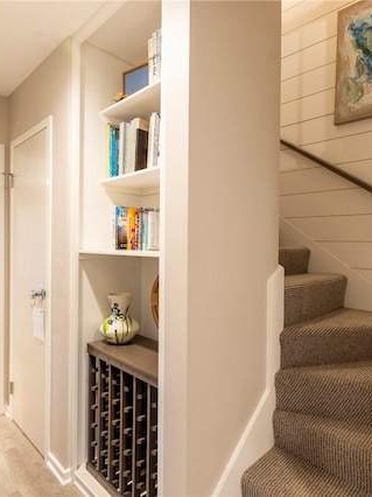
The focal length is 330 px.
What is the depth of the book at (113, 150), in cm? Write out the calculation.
Endpoints: (113, 124), (112, 177)
Real size ≈ 29.2 cm
Apparent size = √((113 − 112)² + (177 − 124)²) = 53 px
Distance from the camera = focal length × real size / apparent size = 330 × 29.2 / 53 = 181.8 cm
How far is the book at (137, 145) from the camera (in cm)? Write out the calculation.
Endpoints: (136, 117), (135, 171)
Real size ≈ 27.9 cm
Apparent size = √((136 − 135)² + (171 − 117)²) = 54 px
Distance from the camera = focal length × real size / apparent size = 330 × 27.9 / 54 = 170.5 cm
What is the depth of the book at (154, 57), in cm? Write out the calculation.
Endpoints: (154, 31), (154, 83)
Real size ≈ 24.1 cm
Apparent size = 83 − 31 = 52 px
Distance from the camera = focal length × real size / apparent size = 330 × 24.1 / 52 = 152.9 cm
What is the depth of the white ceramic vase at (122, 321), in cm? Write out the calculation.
Endpoints: (120, 292), (120, 344)
Real size ≈ 29.6 cm
Apparent size = 344 − 292 = 52 px
Distance from the camera = focal length × real size / apparent size = 330 × 29.6 / 52 = 187.8 cm
